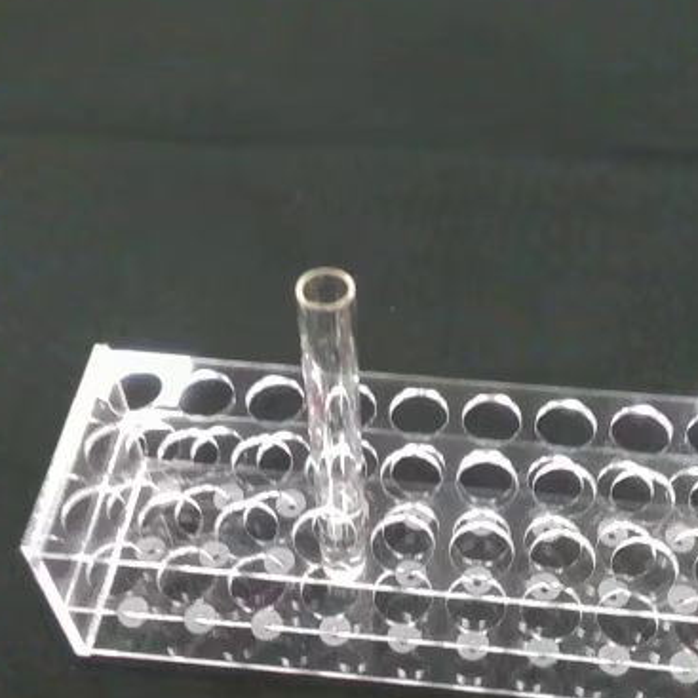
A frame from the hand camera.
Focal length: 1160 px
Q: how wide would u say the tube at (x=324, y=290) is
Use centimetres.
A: 1.5 centimetres
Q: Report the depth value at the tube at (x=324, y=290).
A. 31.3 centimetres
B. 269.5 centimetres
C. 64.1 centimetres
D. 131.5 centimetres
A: A.
